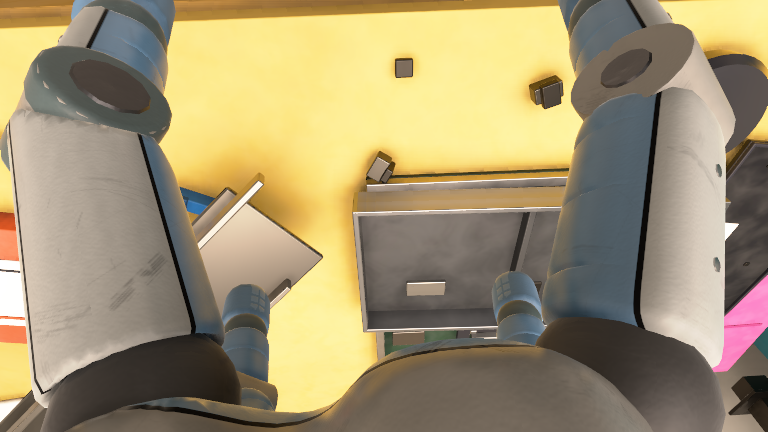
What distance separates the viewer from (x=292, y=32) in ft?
1.335

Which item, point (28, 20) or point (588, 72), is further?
point (28, 20)

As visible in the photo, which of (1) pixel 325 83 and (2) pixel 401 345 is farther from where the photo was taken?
(2) pixel 401 345

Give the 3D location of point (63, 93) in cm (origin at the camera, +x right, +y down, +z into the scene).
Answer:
(-5.1, -1.9, 6.2)

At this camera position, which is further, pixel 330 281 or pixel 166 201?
pixel 330 281

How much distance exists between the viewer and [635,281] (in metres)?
0.050

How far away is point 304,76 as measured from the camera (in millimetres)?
435

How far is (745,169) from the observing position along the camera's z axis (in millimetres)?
526

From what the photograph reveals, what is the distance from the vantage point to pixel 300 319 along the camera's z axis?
701 millimetres

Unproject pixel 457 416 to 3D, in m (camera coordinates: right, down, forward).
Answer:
(0.006, 0.015, 0.030)

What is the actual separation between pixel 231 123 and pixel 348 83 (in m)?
0.149

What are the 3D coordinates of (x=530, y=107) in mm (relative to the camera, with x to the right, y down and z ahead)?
(177, -131, 471)

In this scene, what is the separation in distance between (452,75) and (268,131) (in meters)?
0.227

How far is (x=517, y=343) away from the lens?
39 mm

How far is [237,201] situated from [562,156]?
1.337 ft

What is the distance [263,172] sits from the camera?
0.509m

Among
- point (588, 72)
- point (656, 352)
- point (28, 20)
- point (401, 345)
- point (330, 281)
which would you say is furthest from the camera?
point (401, 345)

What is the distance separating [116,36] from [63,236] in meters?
0.050

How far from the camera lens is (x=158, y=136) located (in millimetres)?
73

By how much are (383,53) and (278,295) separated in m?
0.301

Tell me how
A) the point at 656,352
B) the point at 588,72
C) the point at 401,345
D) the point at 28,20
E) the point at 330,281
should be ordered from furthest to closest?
the point at 401,345 > the point at 330,281 > the point at 28,20 > the point at 588,72 > the point at 656,352

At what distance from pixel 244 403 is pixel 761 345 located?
1732mm

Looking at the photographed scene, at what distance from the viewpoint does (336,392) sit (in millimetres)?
866
